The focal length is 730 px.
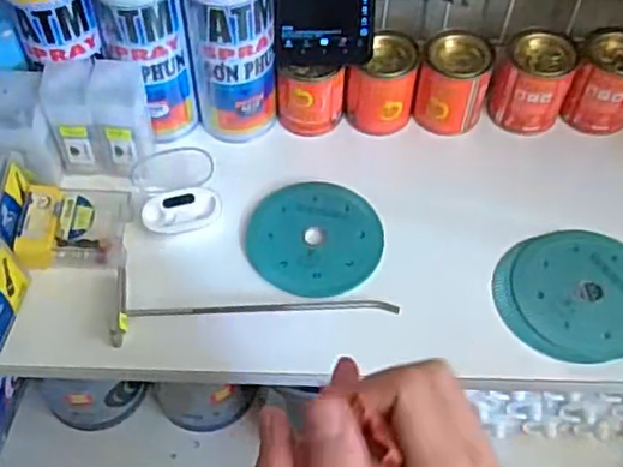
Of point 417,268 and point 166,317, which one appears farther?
point 417,268

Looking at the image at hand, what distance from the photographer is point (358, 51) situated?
1.881 feet

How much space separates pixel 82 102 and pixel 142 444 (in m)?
0.459

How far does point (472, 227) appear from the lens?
0.640m

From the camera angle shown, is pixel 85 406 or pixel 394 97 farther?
pixel 85 406

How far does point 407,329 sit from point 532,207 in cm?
14.9

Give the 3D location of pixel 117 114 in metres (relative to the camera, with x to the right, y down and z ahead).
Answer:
(-0.149, -0.091, 0.544)

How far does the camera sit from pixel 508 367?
1.875 feet

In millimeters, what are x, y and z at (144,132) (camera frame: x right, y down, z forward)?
(-134, -80, 571)

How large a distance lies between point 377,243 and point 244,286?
0.108 m

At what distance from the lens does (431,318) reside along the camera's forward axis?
61.4 centimetres

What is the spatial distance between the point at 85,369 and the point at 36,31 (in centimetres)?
25.0

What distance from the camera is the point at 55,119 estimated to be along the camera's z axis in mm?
543

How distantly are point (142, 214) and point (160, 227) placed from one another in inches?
0.73

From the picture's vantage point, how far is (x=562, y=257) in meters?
0.561

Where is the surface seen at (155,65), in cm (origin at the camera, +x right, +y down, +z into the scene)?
(-12.0, -12.9, 55.0)

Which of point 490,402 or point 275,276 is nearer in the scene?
point 275,276

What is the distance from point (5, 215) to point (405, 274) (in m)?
0.331

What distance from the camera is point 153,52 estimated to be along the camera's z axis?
533 mm

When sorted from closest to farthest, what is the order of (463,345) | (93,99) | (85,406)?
(93,99), (463,345), (85,406)

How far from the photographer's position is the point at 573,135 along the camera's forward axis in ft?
2.104

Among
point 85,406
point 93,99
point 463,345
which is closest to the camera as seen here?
point 93,99

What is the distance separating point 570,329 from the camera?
52.9 cm
